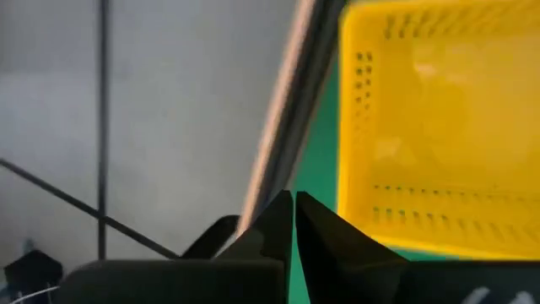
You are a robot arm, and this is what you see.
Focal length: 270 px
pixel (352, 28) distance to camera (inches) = 4.3
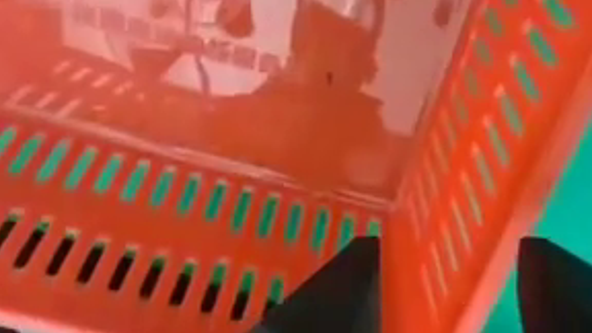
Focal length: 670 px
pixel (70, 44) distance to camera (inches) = 6.8
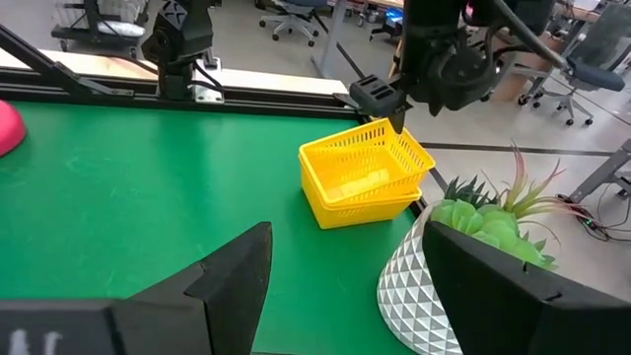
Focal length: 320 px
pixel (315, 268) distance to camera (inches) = 15.6
